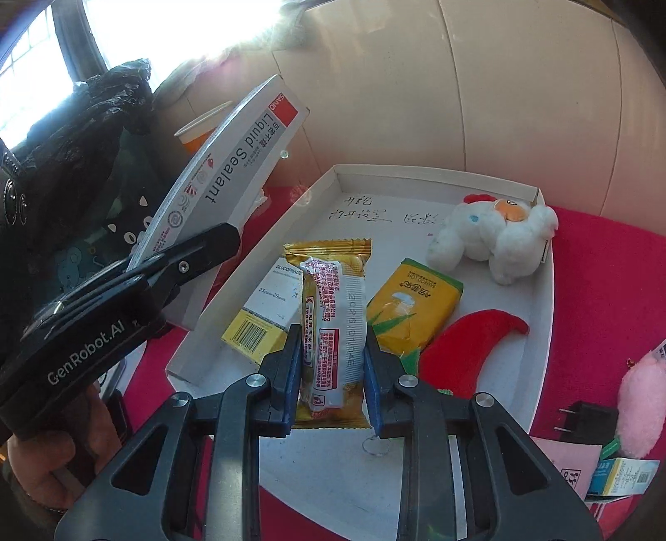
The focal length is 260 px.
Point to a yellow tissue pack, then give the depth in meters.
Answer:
(411, 308), 0.161 meters

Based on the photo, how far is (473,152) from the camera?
0.23 m

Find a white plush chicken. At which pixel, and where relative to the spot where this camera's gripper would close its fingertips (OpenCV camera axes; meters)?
[495,241], offset (0.116, -0.058, 0.026)

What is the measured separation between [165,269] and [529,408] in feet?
0.62

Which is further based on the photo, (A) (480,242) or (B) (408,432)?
(A) (480,242)

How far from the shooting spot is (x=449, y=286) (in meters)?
0.16

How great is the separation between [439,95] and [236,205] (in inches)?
8.83

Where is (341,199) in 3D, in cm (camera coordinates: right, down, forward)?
(1.6, -9.4, 32.2)

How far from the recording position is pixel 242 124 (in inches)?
5.01

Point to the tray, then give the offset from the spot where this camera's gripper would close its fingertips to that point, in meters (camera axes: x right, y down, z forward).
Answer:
[537, 300], offset (0.153, -0.016, 0.015)

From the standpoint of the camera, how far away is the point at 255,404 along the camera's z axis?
7.1 centimetres

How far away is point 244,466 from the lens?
45mm

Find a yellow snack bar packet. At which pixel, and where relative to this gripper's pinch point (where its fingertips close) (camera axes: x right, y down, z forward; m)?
(333, 328), offset (0.000, -0.015, -0.033)

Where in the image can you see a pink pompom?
(641, 403)

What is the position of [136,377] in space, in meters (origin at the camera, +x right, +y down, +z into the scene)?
(-0.243, 0.132, 0.235)

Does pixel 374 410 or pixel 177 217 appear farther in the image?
pixel 177 217

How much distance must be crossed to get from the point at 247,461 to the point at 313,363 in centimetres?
5.0

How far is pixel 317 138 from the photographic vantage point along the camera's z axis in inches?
11.89

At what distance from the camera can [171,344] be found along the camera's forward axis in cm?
25.5

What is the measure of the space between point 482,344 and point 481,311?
0.03m

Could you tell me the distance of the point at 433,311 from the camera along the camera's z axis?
15.6cm

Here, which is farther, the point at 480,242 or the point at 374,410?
the point at 480,242

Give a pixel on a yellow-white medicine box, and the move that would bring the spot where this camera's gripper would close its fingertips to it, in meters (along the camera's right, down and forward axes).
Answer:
(266, 316), offset (-0.054, 0.000, 0.078)
